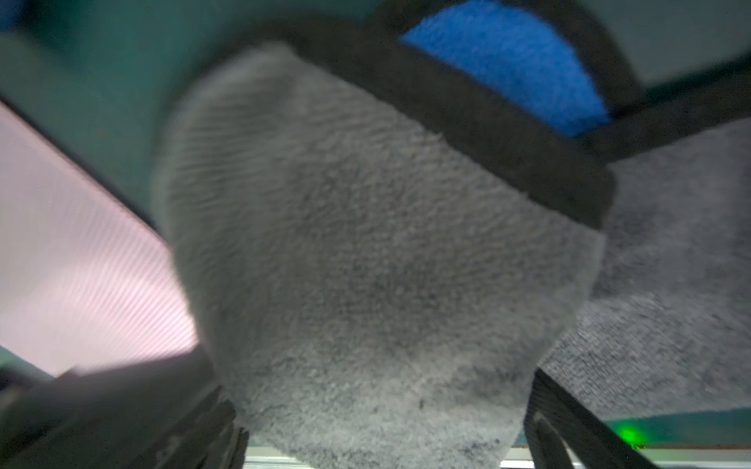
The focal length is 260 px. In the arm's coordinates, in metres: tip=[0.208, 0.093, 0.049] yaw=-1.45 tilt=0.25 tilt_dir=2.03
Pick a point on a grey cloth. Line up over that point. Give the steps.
Grey cloth: at (655, 354)
Going straight down, the gripper lands at: (407, 294)
Gap right in the picture ≈ 0.112 m
Gap up in the picture ≈ -0.011 m
Picture right, in the arm's axes = (cos(yaw), sin(yaw)) = (cos(-1.45), sin(-1.45)) = (0.121, -0.993)
Picture up, in the arm's axes = (-sin(yaw), cos(yaw)) = (0.993, 0.121)
Move = gap right · picture right + gap up · picture up = 0.112 · (0.121, -0.993) + (-0.011) · (0.993, 0.121) = (0.003, -0.113) m
Goal = tip + move = (0.208, 0.093) + (0.003, -0.113) = (0.211, -0.020) m
Distance to move = √(0.003² + (-0.113)²) = 0.113 m
Lined up before the move (within 0.02 m)? 0.113 ≥ 0.02, so no
